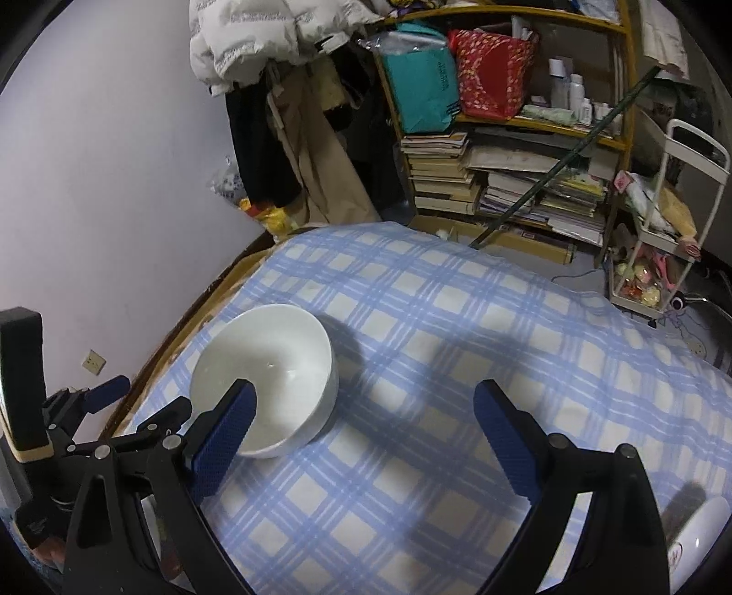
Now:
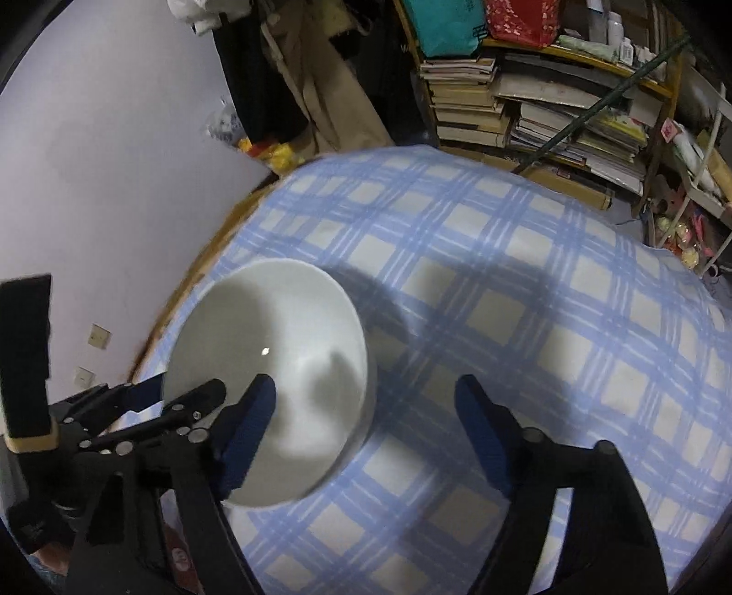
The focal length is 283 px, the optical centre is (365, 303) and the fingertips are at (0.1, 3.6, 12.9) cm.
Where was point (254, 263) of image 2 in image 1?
[258, 308]
